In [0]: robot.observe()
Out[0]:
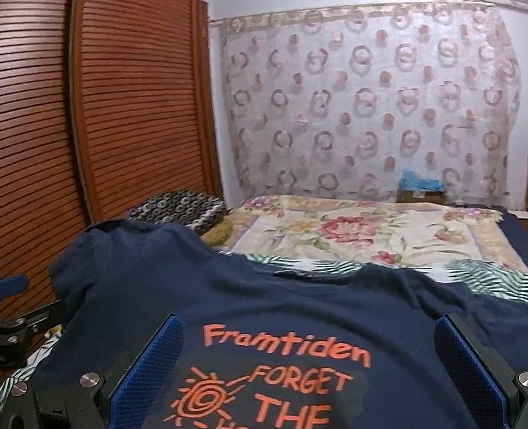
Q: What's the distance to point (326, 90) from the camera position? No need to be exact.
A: 2016 mm
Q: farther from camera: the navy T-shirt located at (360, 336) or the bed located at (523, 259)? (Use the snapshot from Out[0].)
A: the bed
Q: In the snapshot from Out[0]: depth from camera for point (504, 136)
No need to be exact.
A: 1531 mm
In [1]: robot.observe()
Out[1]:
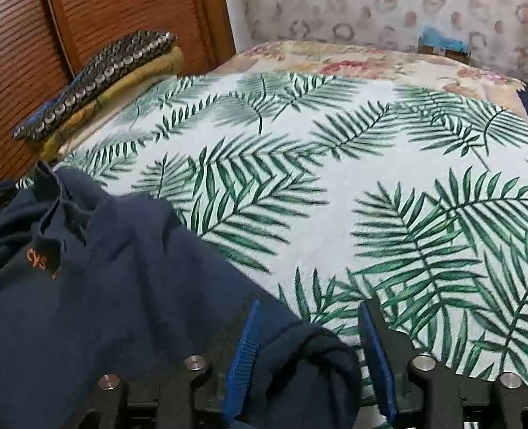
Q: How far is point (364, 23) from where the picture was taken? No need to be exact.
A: 1684 mm
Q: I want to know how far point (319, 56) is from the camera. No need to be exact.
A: 1261 mm
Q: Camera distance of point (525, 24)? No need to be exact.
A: 1020 mm
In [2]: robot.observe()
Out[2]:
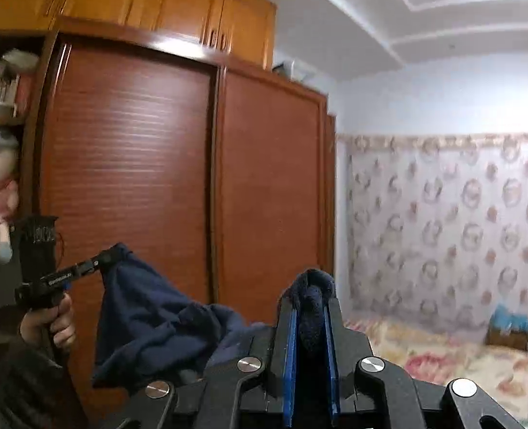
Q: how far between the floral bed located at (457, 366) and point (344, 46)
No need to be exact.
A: 2317 mm
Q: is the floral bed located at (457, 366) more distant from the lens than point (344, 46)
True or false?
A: false
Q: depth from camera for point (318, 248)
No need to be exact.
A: 1691 mm
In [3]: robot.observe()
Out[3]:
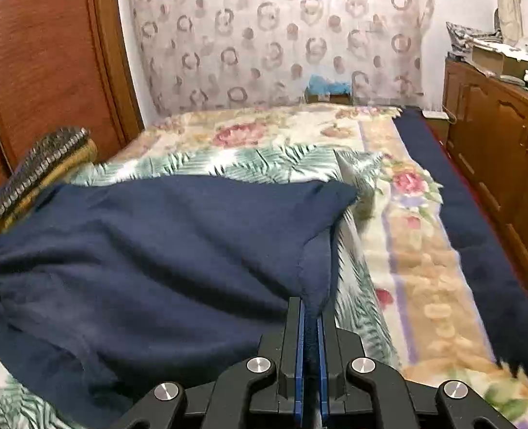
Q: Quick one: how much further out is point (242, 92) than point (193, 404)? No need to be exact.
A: 2099 mm
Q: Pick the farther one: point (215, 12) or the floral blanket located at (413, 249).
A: point (215, 12)
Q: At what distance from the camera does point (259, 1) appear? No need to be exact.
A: 1735 mm
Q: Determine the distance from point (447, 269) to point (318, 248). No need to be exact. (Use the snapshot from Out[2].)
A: 1141 mm
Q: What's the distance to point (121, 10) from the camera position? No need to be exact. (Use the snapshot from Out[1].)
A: 826 mm
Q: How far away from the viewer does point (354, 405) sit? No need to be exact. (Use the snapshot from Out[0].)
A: 201 mm
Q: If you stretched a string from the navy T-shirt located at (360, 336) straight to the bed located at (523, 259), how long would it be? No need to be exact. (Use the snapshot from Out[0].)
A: 958 mm
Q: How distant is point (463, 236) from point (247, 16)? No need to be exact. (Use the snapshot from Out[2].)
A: 2098 mm
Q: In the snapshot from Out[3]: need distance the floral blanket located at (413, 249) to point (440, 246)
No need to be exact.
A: 67 mm
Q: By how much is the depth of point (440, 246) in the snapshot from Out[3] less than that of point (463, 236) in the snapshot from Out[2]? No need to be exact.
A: 1297 mm
